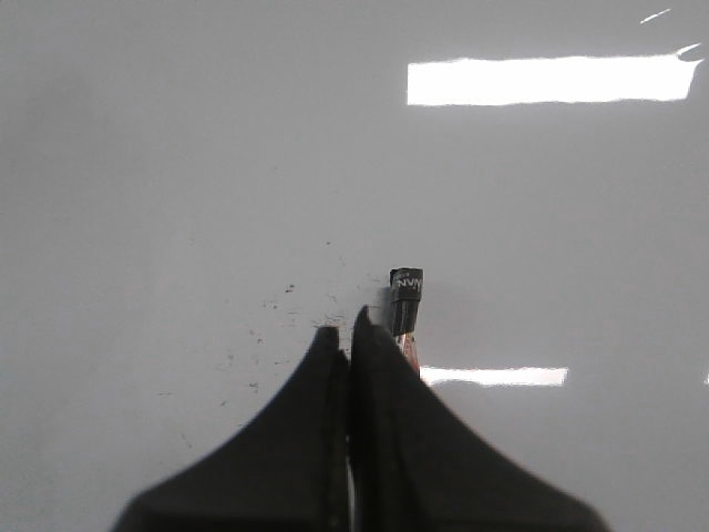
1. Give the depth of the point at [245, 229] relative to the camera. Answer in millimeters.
Approximately 380 millimeters.
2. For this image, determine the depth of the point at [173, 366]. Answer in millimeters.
Approximately 354 millimeters.
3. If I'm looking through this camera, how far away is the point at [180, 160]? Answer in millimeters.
Approximately 395 millimeters.
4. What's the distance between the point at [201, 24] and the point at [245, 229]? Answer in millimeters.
Approximately 171 millimeters.
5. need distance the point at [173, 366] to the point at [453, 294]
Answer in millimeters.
Approximately 190 millimeters.
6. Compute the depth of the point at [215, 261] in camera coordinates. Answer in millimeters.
Approximately 374 millimeters.
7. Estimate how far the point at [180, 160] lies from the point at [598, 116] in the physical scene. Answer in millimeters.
Approximately 307 millimeters.
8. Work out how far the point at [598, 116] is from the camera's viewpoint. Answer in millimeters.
Approximately 405 millimeters.
